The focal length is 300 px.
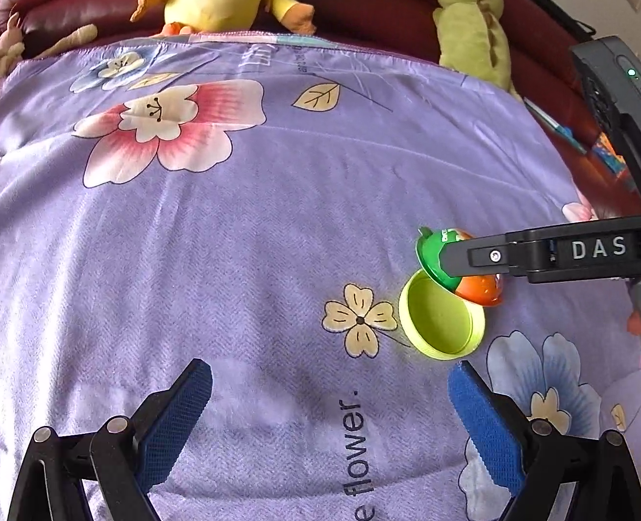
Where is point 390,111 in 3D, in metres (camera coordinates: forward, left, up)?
(0.283, -0.072, 0.158)

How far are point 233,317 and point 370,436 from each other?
3.39 inches

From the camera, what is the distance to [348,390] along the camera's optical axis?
131mm

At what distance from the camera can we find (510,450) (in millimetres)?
55

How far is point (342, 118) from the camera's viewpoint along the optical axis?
9.98 inches

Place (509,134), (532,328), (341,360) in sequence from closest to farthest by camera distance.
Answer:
(341,360) < (532,328) < (509,134)

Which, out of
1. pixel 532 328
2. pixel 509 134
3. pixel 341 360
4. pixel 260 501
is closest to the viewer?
pixel 260 501

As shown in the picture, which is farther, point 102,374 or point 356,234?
point 356,234

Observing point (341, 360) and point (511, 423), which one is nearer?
point (511, 423)

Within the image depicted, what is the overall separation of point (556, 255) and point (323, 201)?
139 mm

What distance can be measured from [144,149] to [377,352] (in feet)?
0.687

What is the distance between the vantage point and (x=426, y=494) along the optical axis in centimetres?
10.7

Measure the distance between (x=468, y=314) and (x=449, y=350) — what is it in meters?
0.030

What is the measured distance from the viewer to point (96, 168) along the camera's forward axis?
6.62 inches

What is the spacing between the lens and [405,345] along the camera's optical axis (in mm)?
151

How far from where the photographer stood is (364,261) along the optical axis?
173mm

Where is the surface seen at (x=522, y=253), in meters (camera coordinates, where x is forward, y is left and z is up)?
(0.105, -0.083, 0.004)

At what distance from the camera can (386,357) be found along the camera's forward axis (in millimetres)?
144

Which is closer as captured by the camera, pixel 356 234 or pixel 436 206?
pixel 356 234

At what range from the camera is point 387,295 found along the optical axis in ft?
0.540

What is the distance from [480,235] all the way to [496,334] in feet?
0.274

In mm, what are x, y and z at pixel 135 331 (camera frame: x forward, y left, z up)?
(121, 88, -32)

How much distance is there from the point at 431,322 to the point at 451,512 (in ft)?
0.358
